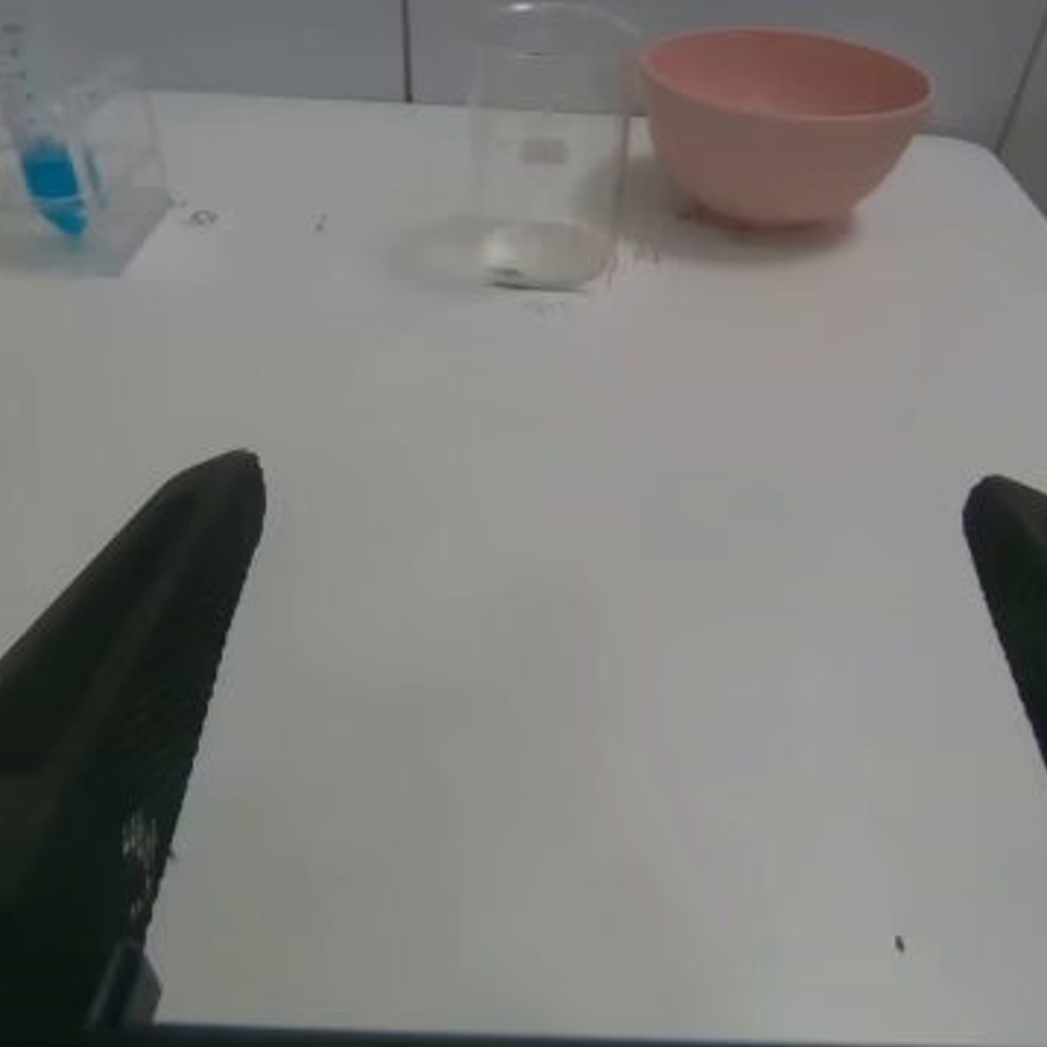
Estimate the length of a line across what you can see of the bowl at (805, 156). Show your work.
True size ≈ 12.6 cm
Edge pixels: (650, 128), (916, 128)
Size in pixels = 916 − 650 = 266 px
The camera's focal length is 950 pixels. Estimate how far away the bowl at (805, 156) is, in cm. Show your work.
Depth = focal length × true size / size in pixels = 950 × 12.6 / 266 = 45.0 cm
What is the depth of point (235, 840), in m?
0.235
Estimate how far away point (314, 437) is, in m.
0.359
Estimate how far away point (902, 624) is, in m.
0.298
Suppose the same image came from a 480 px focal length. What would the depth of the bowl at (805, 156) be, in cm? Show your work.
Depth = focal length × true size / size in pixels = 480 × 12.6 / 266 = 22.7 cm
